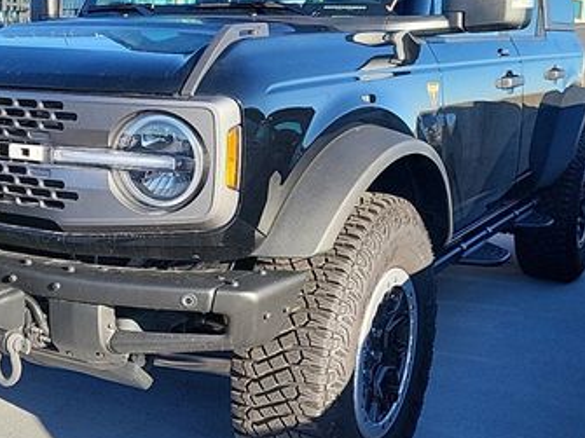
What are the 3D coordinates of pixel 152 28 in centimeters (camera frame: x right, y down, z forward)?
(-48, -66, 292)

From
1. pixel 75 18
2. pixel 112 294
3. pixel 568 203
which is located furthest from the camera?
pixel 568 203

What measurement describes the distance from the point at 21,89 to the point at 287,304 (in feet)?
2.98

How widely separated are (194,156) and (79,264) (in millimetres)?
457

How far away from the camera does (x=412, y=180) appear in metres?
3.05

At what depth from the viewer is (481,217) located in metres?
4.11

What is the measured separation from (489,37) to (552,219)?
5.54 feet

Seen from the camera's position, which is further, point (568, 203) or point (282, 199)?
point (568, 203)

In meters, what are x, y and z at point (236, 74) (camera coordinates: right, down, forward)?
(-0.14, -0.38, 2.21)

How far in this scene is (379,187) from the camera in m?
2.85

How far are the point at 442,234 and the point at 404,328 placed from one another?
43 cm

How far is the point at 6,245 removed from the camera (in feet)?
7.85

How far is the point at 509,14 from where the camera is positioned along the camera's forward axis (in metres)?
3.19

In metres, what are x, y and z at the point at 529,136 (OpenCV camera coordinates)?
(1.21, -0.43, 4.54)

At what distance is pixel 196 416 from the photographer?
3.35m

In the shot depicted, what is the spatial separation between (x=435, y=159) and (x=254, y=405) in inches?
41.8

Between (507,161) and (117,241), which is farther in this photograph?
(507,161)

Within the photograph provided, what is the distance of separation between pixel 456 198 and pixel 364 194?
919 millimetres

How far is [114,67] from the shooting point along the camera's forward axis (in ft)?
7.24

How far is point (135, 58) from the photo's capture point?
2.26 metres

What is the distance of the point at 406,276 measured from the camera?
2864mm

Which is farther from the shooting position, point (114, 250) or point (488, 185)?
point (488, 185)

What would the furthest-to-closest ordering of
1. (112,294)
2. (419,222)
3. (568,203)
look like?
(568,203), (419,222), (112,294)
